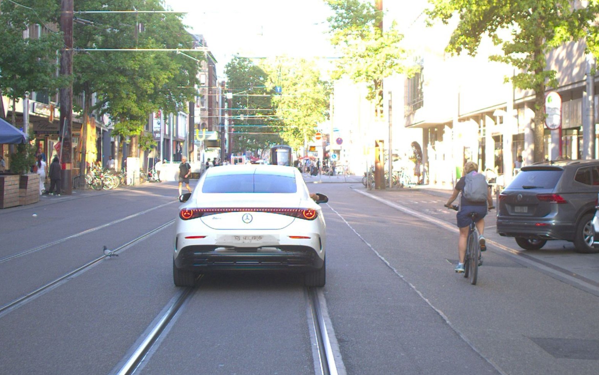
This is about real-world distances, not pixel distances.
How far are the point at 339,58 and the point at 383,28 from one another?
3061mm

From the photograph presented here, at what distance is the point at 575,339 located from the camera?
473 inches

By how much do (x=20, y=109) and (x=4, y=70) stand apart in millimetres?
5864

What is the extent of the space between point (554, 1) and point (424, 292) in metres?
14.0

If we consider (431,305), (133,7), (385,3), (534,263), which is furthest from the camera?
(385,3)

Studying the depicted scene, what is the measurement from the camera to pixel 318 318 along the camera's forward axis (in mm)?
12882

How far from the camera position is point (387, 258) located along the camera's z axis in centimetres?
2110

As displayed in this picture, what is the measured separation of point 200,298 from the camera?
14590mm

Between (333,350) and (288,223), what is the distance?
3.99 m

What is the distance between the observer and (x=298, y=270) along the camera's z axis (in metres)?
14.7

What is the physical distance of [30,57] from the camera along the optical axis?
45.8m

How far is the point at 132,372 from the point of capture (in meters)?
9.55

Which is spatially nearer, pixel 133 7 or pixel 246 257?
pixel 246 257

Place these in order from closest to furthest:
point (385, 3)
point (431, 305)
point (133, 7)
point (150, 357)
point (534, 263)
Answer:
point (150, 357), point (431, 305), point (534, 263), point (133, 7), point (385, 3)

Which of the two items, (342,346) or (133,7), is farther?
(133,7)

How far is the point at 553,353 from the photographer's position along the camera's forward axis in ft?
36.3

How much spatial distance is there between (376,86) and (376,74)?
2336 millimetres

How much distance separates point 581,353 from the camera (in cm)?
1105

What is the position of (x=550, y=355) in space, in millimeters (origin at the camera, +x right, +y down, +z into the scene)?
(2077, 1377, 10926)

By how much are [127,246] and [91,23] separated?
40530mm

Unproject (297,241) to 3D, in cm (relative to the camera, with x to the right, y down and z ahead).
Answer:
(-3, 58, 1440)

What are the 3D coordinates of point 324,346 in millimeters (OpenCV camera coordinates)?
(206, 1288, 10780)
